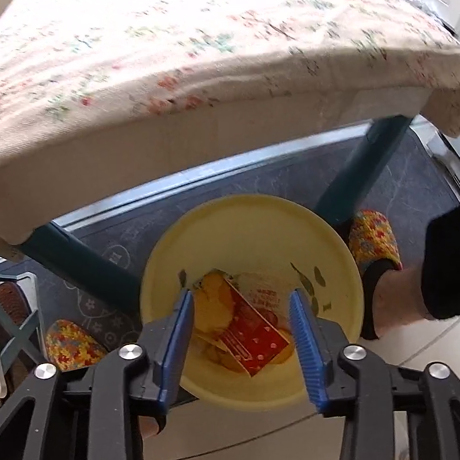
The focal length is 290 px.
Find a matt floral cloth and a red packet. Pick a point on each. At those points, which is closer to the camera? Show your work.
Matt floral cloth: at (126, 70), depth ≈ 14.5 cm
Red packet: at (253, 341), depth ≈ 36.6 cm
Compare the depths: 14.5 < 36.6
Closer to the camera: matt floral cloth
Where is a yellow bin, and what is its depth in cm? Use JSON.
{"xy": [258, 233], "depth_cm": 35.3}
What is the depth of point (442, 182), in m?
0.643
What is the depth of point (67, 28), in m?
0.185
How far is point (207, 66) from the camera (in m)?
0.146
